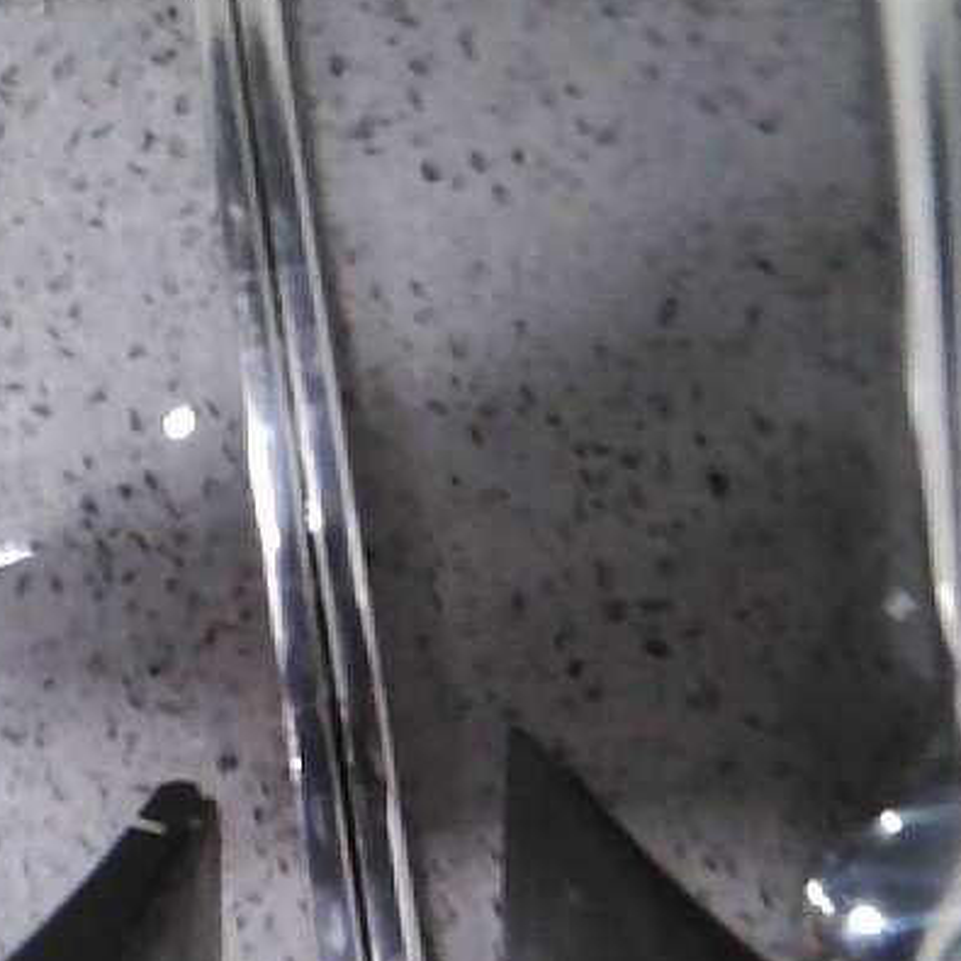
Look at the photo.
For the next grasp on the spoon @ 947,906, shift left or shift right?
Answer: Right.
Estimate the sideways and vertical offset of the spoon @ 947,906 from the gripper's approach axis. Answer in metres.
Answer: 0.072 m right, 0.025 m down.
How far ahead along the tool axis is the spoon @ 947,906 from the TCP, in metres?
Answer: 0.028 m.
